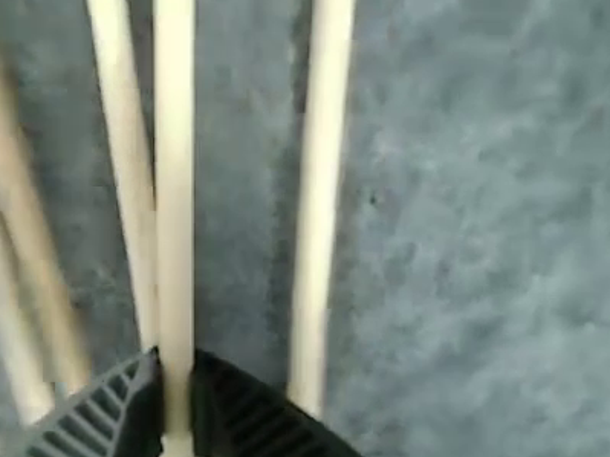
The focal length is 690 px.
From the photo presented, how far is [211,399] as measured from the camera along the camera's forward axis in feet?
0.36

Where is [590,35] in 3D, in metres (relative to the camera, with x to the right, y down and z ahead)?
(0.042, -0.029, 0.111)

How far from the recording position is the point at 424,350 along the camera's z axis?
13.4 cm

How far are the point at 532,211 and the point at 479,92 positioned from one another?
0.02 meters

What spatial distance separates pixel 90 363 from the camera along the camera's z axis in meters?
0.13

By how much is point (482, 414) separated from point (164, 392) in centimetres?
6.4

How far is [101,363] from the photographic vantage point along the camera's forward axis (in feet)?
0.43

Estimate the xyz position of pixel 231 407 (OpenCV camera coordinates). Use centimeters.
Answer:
(-1.1, 2.8, 10.7)

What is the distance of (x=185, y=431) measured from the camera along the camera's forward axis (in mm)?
122

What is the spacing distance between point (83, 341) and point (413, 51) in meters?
0.08

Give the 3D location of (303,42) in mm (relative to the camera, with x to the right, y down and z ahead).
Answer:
(0, -29, 109)

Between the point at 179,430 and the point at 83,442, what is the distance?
0.089 feet

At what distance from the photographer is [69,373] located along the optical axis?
129mm

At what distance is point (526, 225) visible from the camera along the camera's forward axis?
12.4 centimetres

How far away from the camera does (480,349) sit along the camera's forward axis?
0.13 m

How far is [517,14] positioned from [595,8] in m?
0.01

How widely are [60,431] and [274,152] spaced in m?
0.06

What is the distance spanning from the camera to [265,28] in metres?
0.11
